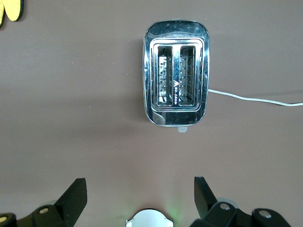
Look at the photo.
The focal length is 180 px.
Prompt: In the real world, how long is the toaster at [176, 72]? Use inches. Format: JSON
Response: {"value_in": 9.4}

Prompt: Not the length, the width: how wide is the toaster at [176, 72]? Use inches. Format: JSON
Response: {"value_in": 5.9}

